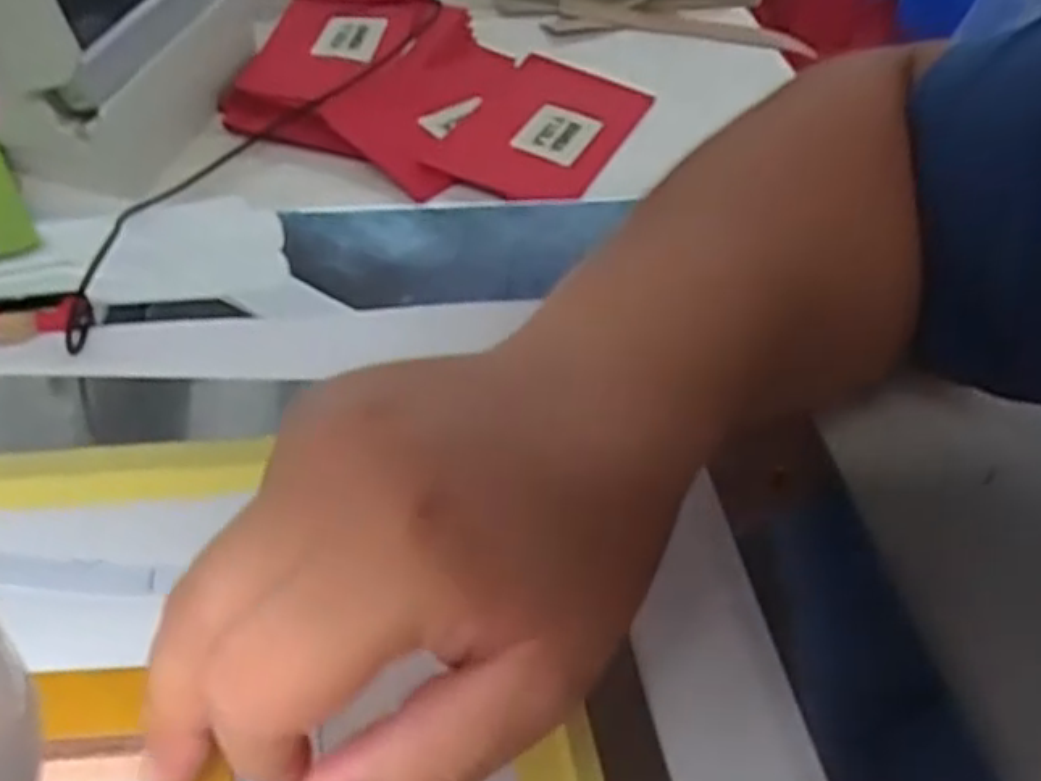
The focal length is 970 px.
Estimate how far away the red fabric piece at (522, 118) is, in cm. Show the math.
Opposite edges: (466, 75), (630, 136)
Real size: about 9.7 cm
Size in pixels = sqrt((630 - 466)^2 + (136 - 75)^2) = 175 px
Depth = focal length * real size / size in pixels = 970 * 9.7 / 175 = 53.8 cm
